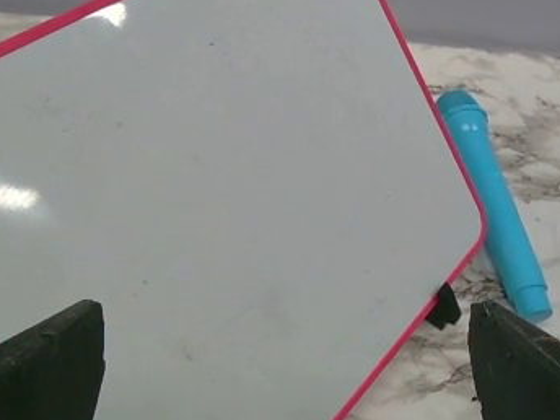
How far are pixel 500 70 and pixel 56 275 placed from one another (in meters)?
0.56

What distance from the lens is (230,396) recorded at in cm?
34.8

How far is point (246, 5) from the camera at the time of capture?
1.248 ft

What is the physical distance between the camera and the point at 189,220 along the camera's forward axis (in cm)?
34.5

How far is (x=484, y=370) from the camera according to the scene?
13.8 centimetres

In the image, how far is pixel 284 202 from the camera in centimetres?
38.3

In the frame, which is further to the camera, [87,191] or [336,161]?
[336,161]

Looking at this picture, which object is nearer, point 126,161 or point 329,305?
point 126,161

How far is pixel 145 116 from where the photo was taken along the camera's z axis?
33.6 centimetres

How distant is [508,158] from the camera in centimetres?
60.9

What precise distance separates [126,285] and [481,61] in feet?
1.75

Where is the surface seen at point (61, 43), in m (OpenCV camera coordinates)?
(-0.104, -0.080, 0.313)

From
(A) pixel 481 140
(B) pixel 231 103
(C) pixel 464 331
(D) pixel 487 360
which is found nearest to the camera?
(D) pixel 487 360

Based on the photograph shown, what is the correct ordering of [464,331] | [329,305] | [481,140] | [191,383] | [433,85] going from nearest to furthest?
[191,383] < [329,305] < [464,331] < [481,140] < [433,85]

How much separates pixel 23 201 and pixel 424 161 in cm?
28.0

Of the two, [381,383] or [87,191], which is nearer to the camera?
[87,191]

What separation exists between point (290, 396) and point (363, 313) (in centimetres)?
7.7

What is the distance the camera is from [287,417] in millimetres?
368

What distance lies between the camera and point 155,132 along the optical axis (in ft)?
1.11

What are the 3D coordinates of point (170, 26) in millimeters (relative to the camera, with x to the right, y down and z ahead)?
(-59, -98, 349)

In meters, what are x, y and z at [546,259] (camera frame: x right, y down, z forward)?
(0.228, 0.043, 0.533)

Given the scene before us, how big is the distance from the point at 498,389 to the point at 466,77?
606mm

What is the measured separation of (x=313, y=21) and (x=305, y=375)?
221 millimetres
